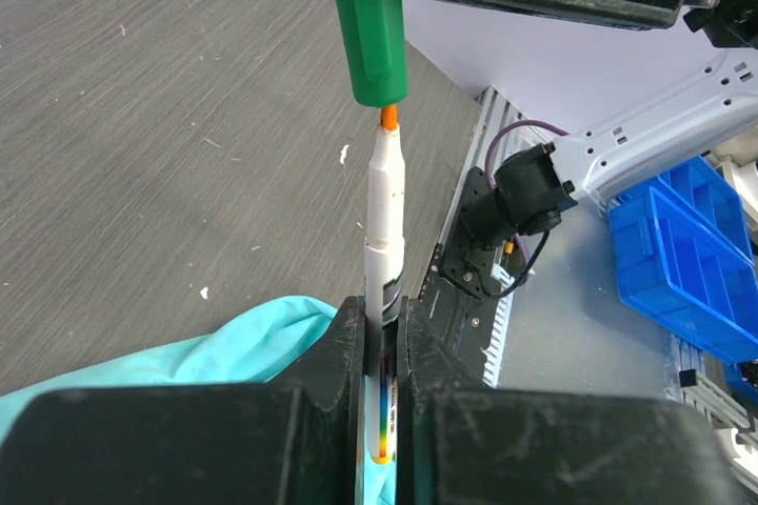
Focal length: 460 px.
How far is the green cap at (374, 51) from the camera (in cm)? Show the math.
Real size ≈ 1.1 cm
Endpoints: (347, 54), (405, 49)
Size in the image = √((405 − 347)² + (54 − 49)²) = 58 px
Depth = focal length × real size / size in the image = 460 × 1.1 / 58 = 8.7 cm
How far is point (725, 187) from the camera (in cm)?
101.0
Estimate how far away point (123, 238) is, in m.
0.36
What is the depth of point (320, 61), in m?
0.57
